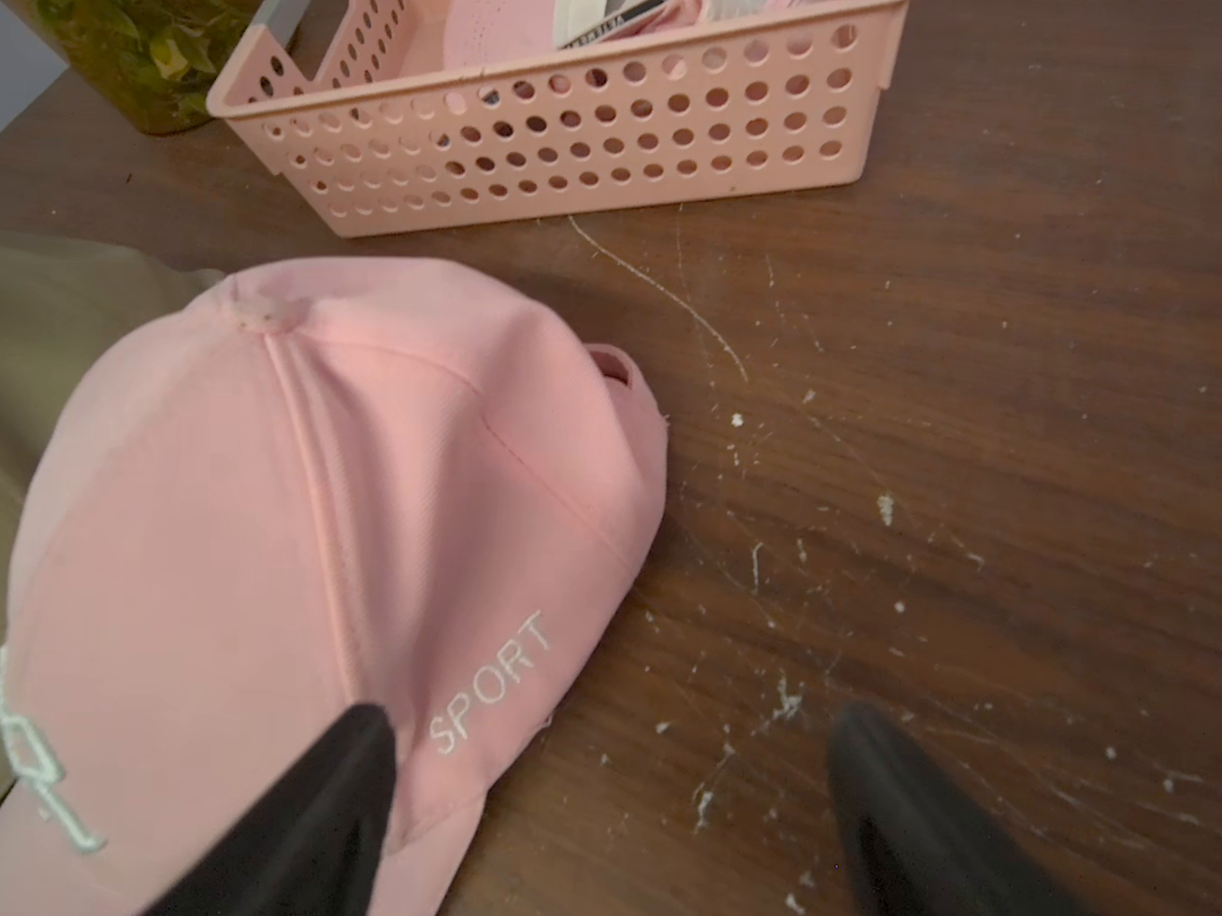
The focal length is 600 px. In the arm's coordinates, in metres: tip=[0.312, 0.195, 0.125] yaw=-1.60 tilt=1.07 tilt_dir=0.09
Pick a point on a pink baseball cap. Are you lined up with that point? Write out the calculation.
Pink baseball cap: at (342, 506)
Going straight down, the gripper lands at: (664, 780)
Error right in the image: about -0.063 m
Error up in the image: about 0.048 m
Image right, in the arm's axes = (cos(yaw), sin(yaw)) = (cos(-1.60), sin(-1.60)) = (-0.029, -1.000)
Image up, in the arm's axes = (-sin(yaw), cos(yaw)) = (1.000, -0.029)
Move = error right * image right + error up * image up = -0.063 * (-0.029, -1.000) + 0.048 * (1.000, -0.029) = (0.050, 0.062) m
New position = tip + move = (0.312, 0.195) + (0.050, 0.062) = (0.362, 0.257) m
Length of the move = sqrt(0.050^2 + 0.062^2) = 0.080 m
Lined up (within 0.02 m)? 0.080 >= 0.02, so no
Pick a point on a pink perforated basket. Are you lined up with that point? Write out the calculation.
Pink perforated basket: at (719, 109)
Going straight down, the gripper lands at: (664, 780)
Error right in the image: about 0.044 m
Error up in the image: about 0.208 m
Image right, in the arm's axes = (cos(yaw), sin(yaw)) = (cos(-1.60), sin(-1.60)) = (-0.029, -1.000)
Image up, in the arm's axes = (-sin(yaw), cos(yaw)) = (1.000, -0.029)
Move = error right * image right + error up * image up = 0.044 * (-0.029, -1.000) + 0.208 * (1.000, -0.029) = (0.207, -0.050) m
New position = tip + move = (0.312, 0.195) + (0.207, -0.050) = (0.519, 0.145) m
Length of the move = sqrt(0.207^2 + (-0.050)^2) = 0.213 m
Lined up (within 0.02 m)? 0.213 >= 0.02, so no
